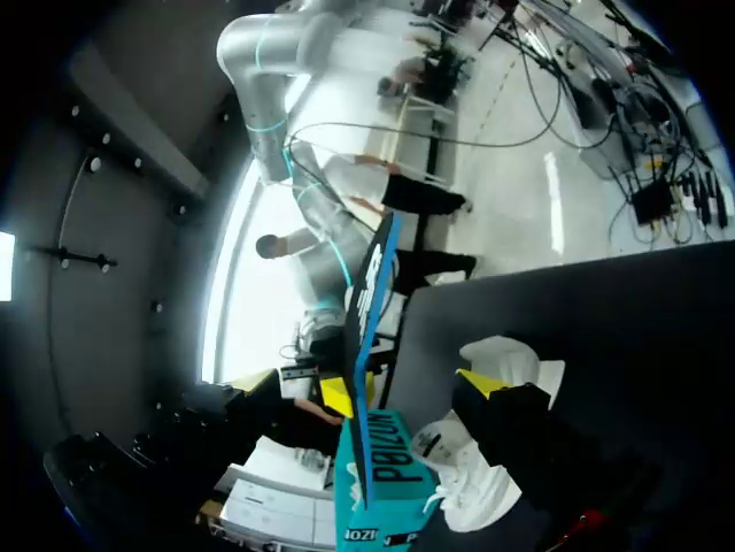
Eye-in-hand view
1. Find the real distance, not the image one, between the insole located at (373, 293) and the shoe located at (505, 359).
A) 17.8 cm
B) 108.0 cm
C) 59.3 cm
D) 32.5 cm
A
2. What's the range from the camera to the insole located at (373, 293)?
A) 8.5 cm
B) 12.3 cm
B
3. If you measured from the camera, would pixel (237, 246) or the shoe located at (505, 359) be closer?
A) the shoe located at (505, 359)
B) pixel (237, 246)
A
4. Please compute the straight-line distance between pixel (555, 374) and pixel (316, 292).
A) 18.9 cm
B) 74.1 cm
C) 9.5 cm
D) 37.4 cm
D
